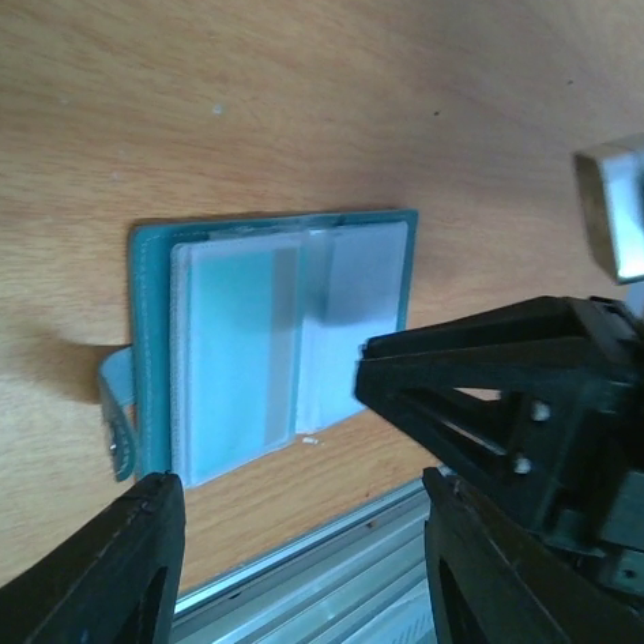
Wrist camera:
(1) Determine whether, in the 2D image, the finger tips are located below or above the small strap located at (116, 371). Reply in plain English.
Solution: In the 2D image, the finger tips are below the small strap located at (116, 371).
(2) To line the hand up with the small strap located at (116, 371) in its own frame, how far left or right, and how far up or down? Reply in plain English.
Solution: It's 6.3 cm to the left and 2.3 cm down in the gripper's frame.
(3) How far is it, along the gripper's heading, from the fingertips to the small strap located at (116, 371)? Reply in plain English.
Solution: About 7.9 cm along the axis.
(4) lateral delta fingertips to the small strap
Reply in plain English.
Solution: Around 6.3 cm to the left.
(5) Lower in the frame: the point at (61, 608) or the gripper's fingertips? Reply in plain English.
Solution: In the frame, the point at (61, 608) appears lower than the gripper's fingertips.
